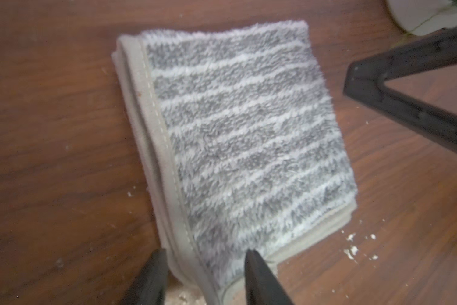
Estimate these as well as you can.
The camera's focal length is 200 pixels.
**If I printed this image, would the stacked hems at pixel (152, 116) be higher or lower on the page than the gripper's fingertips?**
The stacked hems at pixel (152, 116) is higher in the image.

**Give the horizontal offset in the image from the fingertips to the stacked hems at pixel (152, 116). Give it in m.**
Just about 0.026 m left.

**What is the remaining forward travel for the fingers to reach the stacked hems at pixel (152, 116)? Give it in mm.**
Approx. 34 mm.

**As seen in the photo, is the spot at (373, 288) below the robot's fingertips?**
Yes.

